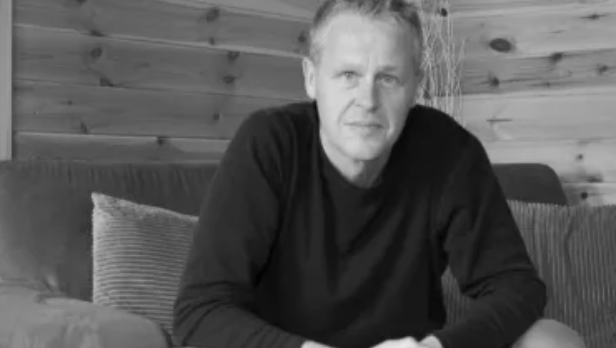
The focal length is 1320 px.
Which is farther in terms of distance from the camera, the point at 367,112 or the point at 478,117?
the point at 478,117

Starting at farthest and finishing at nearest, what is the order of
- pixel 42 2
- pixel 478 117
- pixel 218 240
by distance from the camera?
pixel 478 117
pixel 42 2
pixel 218 240

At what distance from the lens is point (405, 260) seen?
7.63ft

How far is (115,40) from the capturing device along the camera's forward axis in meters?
3.35

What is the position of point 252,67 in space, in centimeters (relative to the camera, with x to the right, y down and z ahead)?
(-16, -30, 372)

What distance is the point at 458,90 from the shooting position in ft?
13.1

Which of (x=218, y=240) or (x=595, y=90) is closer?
(x=218, y=240)

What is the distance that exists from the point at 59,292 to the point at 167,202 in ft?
1.12

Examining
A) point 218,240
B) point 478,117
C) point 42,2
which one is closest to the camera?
point 218,240

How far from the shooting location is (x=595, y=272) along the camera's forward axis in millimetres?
3061

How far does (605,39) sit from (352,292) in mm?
1697

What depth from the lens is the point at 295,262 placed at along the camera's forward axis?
228 cm

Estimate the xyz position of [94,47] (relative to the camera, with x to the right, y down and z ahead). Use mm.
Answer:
(-530, -313, 3299)

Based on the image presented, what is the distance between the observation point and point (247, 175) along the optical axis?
2251 millimetres

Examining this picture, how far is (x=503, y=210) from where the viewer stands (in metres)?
2.40

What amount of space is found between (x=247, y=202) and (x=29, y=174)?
73 centimetres

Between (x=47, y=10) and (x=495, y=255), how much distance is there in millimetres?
1370

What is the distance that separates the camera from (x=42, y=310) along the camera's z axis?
237 cm

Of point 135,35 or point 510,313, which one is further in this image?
point 135,35

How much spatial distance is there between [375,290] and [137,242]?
54cm

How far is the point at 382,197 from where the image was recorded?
7.65 feet

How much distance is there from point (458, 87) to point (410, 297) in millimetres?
1742

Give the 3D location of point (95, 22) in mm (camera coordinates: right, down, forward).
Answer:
(-526, -375, 3303)
